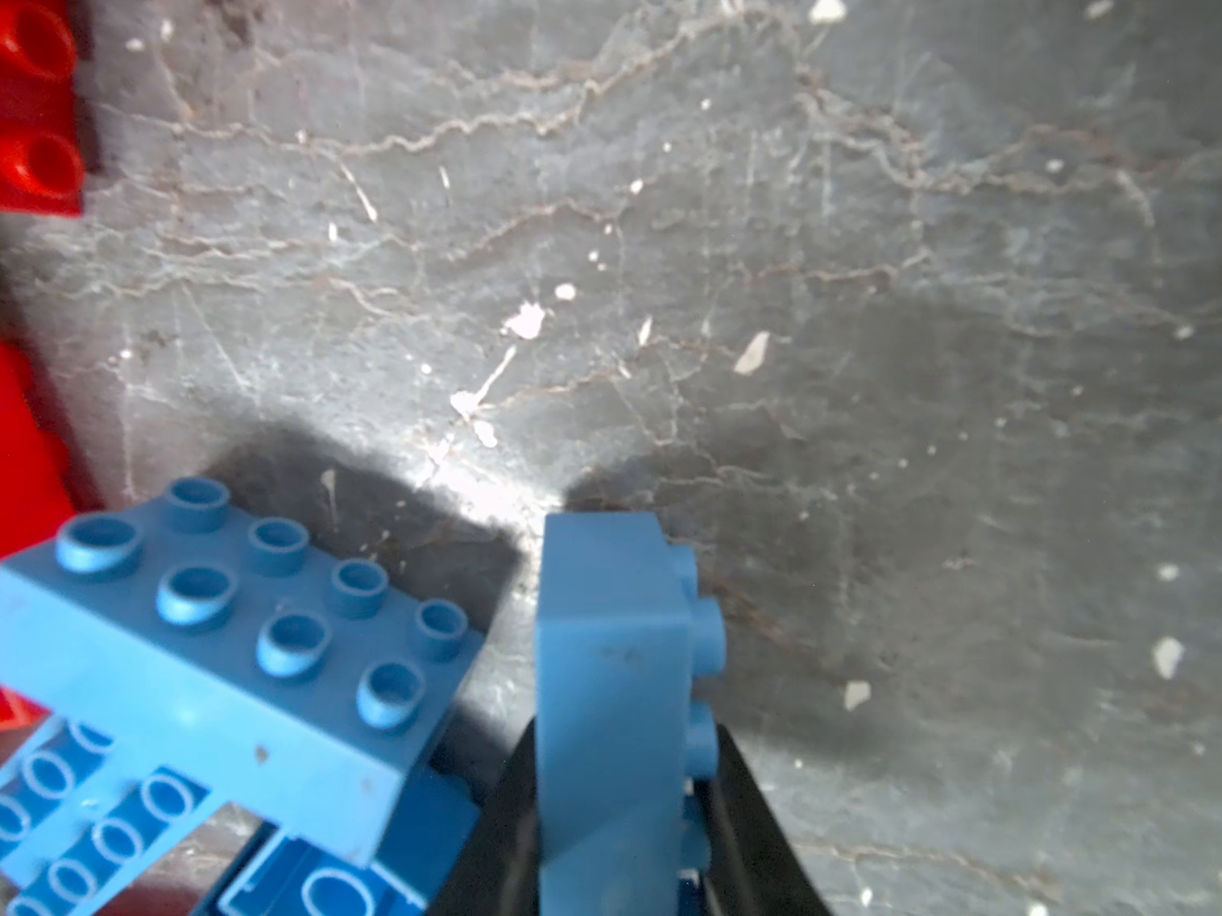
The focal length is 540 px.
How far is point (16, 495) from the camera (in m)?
0.10
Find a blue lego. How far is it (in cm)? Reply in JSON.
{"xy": [79, 813], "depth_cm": 10.2}
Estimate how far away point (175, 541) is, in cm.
8.9
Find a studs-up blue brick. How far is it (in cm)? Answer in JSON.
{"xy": [176, 625], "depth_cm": 7.9}
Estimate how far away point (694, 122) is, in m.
0.08
